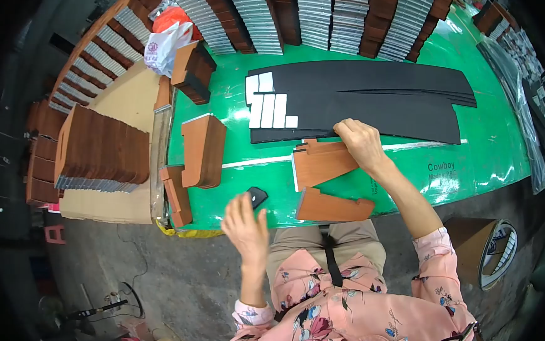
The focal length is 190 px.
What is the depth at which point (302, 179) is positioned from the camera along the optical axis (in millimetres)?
376

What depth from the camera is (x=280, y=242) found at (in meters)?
0.541

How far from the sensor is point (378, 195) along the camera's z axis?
375 millimetres

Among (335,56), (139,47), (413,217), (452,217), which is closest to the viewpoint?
(413,217)

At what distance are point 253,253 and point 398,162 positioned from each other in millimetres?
374

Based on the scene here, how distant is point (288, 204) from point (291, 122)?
0.607 ft

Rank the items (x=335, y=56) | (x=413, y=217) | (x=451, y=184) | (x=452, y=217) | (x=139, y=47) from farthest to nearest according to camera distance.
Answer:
(x=452, y=217)
(x=139, y=47)
(x=335, y=56)
(x=451, y=184)
(x=413, y=217)

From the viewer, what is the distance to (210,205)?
0.456 m

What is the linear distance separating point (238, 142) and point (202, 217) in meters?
0.209

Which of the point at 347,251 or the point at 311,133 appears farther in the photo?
the point at 347,251

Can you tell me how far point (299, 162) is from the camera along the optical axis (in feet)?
1.252

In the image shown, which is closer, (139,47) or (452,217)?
(139,47)

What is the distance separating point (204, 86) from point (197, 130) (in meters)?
0.189

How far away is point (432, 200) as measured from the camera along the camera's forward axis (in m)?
0.344

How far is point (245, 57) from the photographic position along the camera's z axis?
0.518 meters

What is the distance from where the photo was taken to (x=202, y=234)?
3.319 feet

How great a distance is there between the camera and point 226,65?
1.725 feet

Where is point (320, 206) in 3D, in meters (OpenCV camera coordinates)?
(0.095, 0.071, 0.365)

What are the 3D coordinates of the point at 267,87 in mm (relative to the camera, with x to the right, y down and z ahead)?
(-14, -208, 452)

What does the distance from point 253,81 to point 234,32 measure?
0.518ft

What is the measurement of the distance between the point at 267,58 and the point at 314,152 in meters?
0.333

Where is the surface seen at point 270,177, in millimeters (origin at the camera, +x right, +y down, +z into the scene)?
(-5, 15, 437)

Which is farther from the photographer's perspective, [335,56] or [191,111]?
[191,111]
